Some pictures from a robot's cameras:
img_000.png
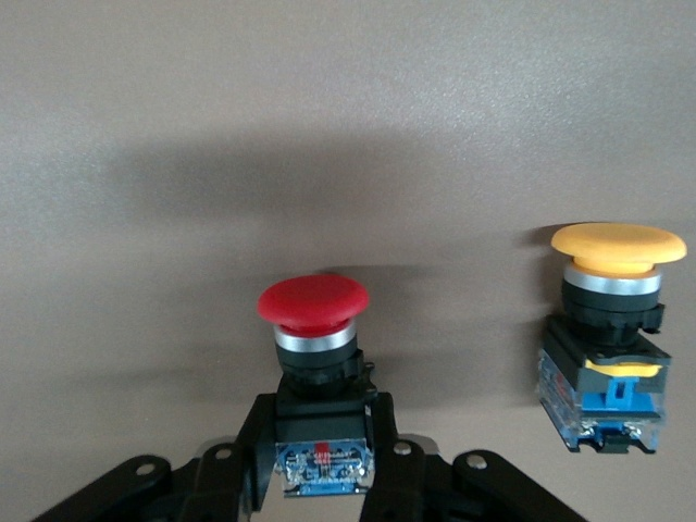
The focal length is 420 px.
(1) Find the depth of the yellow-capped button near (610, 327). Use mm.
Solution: Approx. 138 millimetres
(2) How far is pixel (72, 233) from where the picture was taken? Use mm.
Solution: Approx. 171 millimetres
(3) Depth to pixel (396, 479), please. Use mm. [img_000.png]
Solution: Approx. 100 millimetres
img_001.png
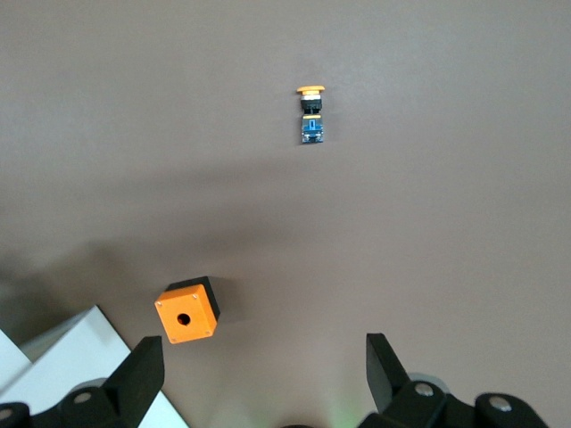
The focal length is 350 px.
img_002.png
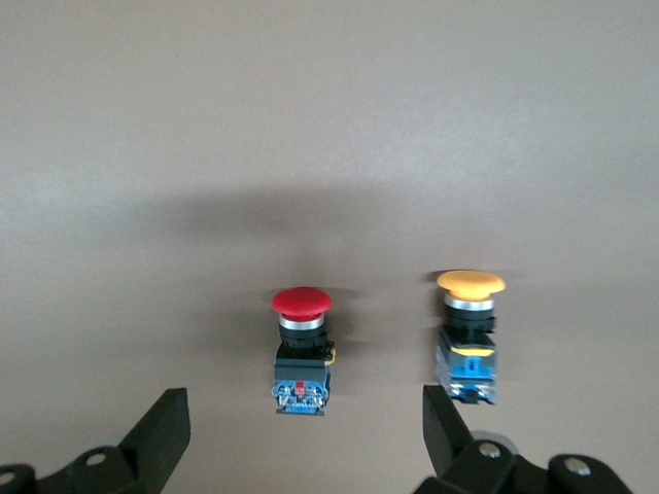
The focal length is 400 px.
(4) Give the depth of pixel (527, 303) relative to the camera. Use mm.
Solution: Approx. 258 millimetres
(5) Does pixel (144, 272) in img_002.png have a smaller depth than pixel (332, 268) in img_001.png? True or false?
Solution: True
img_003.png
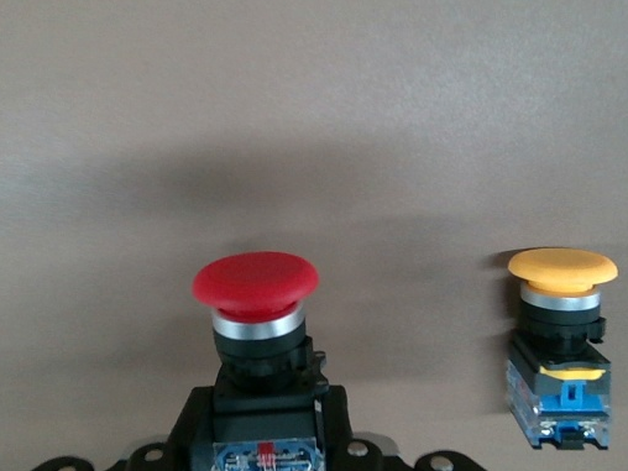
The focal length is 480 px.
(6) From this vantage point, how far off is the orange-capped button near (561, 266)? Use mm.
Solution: Approx. 188 millimetres
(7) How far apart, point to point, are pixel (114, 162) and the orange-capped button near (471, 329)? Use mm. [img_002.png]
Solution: Approx. 250 millimetres
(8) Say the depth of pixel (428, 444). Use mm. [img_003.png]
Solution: Approx. 232 millimetres
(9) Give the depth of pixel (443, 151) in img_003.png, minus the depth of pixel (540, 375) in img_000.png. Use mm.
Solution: 32 millimetres
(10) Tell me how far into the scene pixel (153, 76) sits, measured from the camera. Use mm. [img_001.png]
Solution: Approx. 497 millimetres
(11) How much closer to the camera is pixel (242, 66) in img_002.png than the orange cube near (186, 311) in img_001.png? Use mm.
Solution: 292 millimetres
